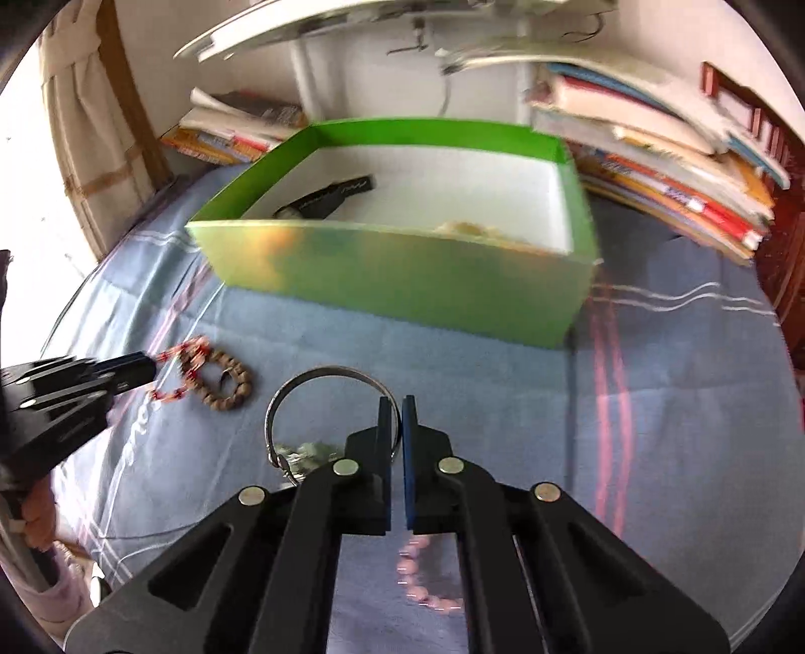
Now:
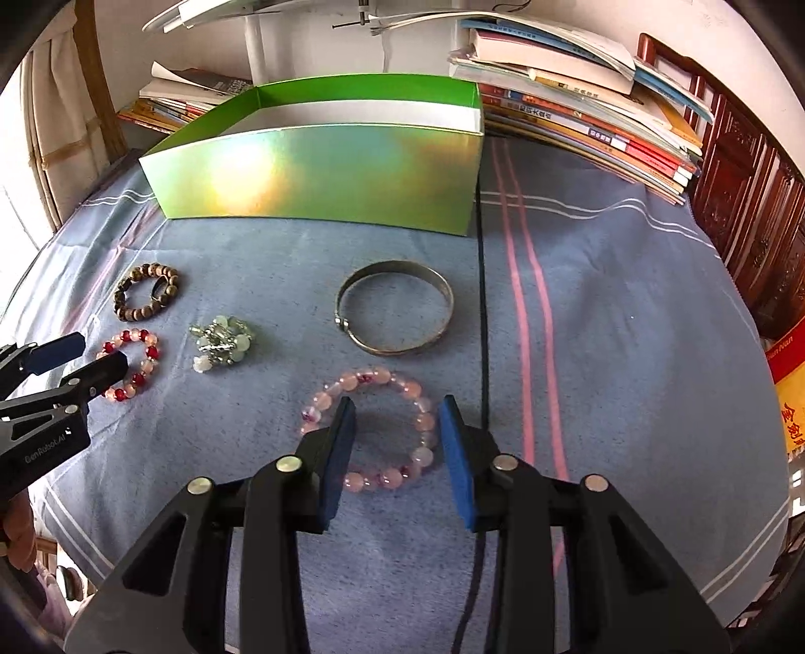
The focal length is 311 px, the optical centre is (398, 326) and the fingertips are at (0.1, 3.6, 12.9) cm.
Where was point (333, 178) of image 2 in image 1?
[423, 287]
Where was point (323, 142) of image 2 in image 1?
[414, 250]
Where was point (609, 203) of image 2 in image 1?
[688, 288]
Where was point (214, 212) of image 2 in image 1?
[278, 290]
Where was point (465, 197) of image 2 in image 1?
[563, 319]
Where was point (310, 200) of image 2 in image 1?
[393, 303]
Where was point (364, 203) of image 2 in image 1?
[452, 311]
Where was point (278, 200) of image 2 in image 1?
[356, 296]
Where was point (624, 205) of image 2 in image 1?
[703, 294]
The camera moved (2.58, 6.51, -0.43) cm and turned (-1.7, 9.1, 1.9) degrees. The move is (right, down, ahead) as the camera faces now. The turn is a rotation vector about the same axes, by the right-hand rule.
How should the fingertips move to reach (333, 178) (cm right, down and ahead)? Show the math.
Same point in image 1: (423, 287)
Lens distortion: too large to triangulate
Estimated depth ≈ 17.2 cm
Right of the camera ≈ -3.9 cm
Down from the camera ≈ -9.1 cm
From the fingertips = (right, down, depth) - fingertips = (-3.9, -9.1, 17.2) - (0.1, 3.6, 12.9) = (-4.0, -12.7, 4.3) cm
Between the fingers? no
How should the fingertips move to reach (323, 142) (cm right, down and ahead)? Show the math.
Same point in image 1: (414, 250)
Lens distortion: too large to triangulate
Estimated depth ≈ 15.2 cm
Right of the camera ≈ -4.3 cm
Down from the camera ≈ -10.6 cm
From the fingertips = (right, down, depth) - fingertips = (-4.3, -10.6, 15.2) - (0.1, 3.6, 12.9) = (-4.4, -14.2, 2.3) cm
Between the fingers? no
